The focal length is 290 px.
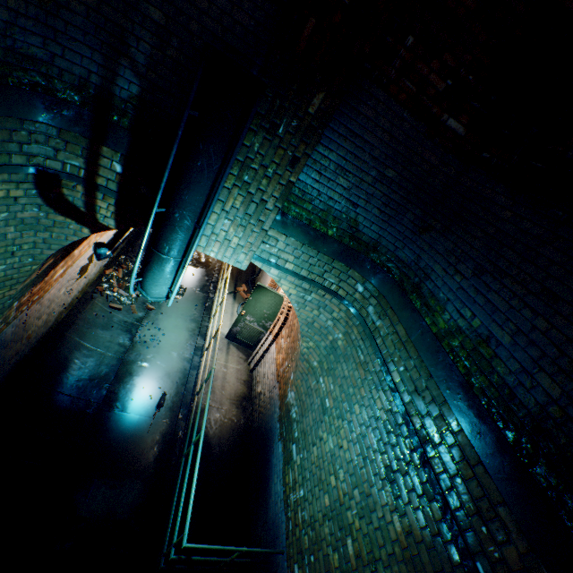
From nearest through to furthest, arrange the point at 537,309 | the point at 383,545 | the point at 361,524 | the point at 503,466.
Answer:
the point at 503,466 → the point at 537,309 → the point at 383,545 → the point at 361,524

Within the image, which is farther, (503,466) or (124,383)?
(124,383)

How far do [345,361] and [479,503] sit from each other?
228 centimetres

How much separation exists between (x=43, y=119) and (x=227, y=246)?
2187mm

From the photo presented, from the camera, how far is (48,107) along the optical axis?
108 inches

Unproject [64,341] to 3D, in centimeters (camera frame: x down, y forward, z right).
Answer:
(122, 635, -493)

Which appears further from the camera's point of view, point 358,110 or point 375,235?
point 375,235

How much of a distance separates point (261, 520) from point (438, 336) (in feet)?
13.9

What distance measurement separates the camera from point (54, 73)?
2631 millimetres

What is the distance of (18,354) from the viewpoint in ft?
16.3

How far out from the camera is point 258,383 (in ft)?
23.2

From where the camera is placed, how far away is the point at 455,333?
2.94 meters

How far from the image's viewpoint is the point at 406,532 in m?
2.62

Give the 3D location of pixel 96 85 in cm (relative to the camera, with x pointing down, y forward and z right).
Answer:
(-197, 281, -187)

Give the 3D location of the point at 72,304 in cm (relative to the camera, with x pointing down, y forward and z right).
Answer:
(43, 669, -501)

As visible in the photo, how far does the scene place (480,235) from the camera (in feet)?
10.2

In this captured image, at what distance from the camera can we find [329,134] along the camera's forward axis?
3234mm

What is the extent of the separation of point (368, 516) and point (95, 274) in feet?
25.8

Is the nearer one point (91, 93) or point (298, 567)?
point (91, 93)

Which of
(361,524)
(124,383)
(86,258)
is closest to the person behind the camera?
(361,524)

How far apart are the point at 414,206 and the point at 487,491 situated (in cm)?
301

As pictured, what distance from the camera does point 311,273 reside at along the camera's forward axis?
14.1 feet

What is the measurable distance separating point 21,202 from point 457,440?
5000 millimetres
